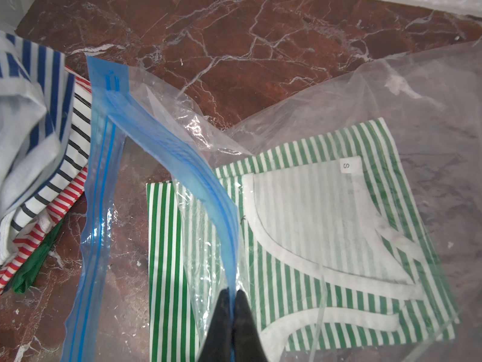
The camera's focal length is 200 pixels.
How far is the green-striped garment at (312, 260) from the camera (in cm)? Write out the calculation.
Real size ≈ 18.2 cm
Edge pixels: (242, 286), (421, 222)
Size in the image = √((421 - 242)² + (286 - 222)²) = 190 px
Depth = focal length × real size / size in the image = 200 × 18.2 / 190 = 19.2 cm
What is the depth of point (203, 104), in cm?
28.5
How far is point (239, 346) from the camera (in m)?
0.06
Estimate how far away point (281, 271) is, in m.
0.20
